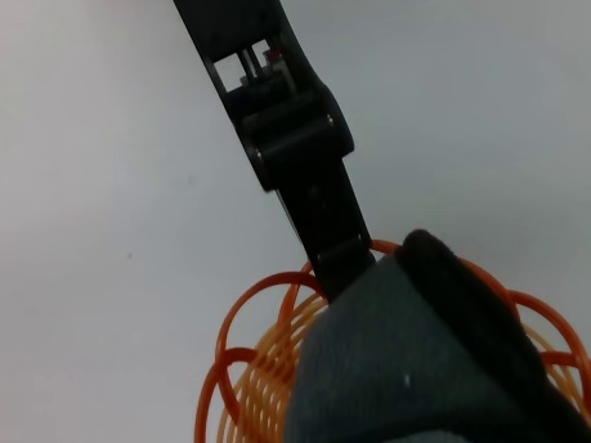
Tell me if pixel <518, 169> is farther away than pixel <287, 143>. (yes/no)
Yes.
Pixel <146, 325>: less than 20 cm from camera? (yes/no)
No.
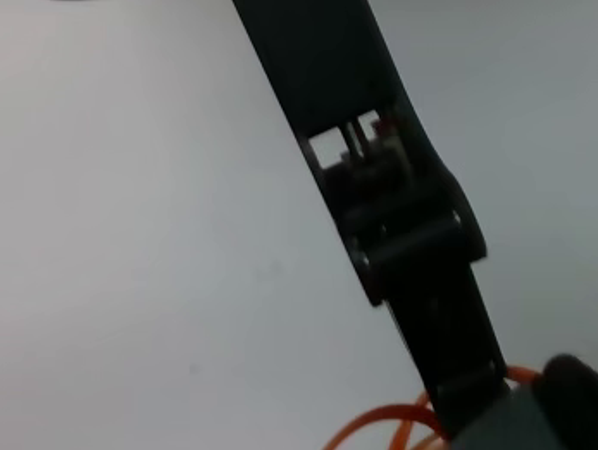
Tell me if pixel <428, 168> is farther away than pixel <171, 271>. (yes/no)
No.
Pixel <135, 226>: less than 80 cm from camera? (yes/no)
Yes.
